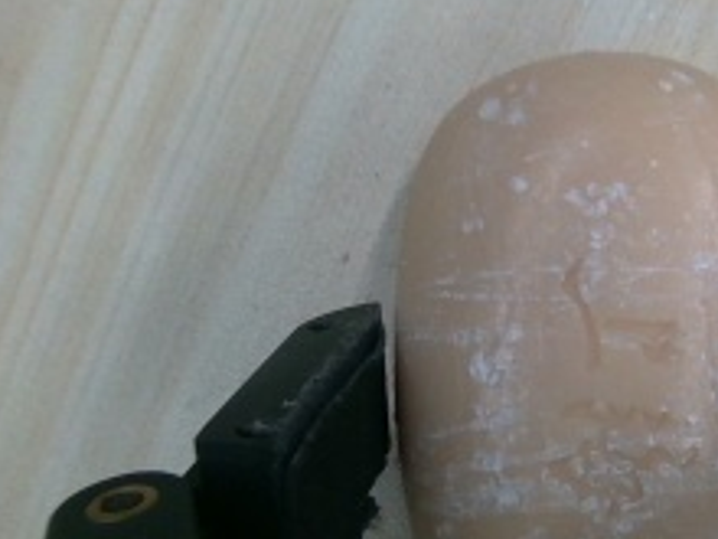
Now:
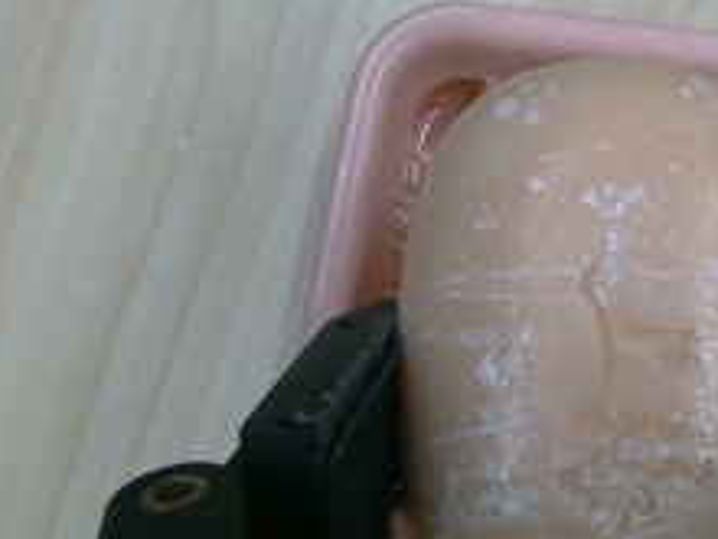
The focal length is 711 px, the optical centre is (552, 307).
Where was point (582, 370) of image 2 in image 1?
moved
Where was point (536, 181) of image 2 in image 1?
moved
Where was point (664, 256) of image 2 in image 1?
moved
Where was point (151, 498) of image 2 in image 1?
on the gripper
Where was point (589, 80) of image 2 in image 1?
moved
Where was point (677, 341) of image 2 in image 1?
moved
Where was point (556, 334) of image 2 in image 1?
moved
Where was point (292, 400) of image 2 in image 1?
on the gripper
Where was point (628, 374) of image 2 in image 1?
moved
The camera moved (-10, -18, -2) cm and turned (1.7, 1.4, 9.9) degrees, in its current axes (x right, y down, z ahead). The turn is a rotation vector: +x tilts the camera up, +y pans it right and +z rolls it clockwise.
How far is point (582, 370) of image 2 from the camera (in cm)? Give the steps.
Same point in image 1: it moved, so can't triangulate
Depth by eye: about 7.4 cm
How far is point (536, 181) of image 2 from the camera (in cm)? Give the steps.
Same point in image 1: it moved, so can't triangulate
Depth by eye: about 7.9 cm
